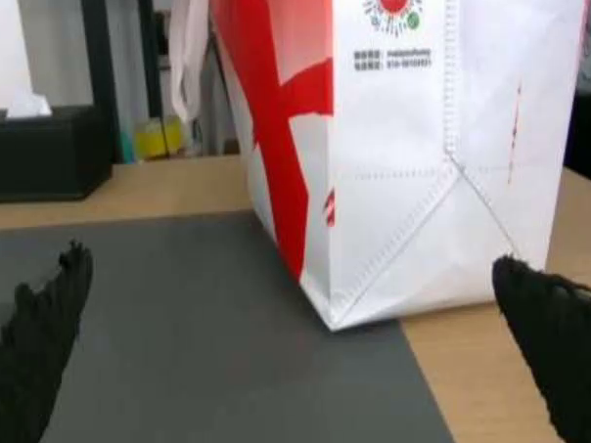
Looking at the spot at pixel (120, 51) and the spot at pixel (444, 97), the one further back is the spot at pixel (120, 51).
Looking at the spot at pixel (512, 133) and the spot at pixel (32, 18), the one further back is the spot at pixel (32, 18).
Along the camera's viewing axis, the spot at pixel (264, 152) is 411 mm out.
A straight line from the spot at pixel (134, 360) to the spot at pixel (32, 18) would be 688 mm long.
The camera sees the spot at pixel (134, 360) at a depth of 382 mm.
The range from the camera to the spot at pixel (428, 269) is 398 mm.
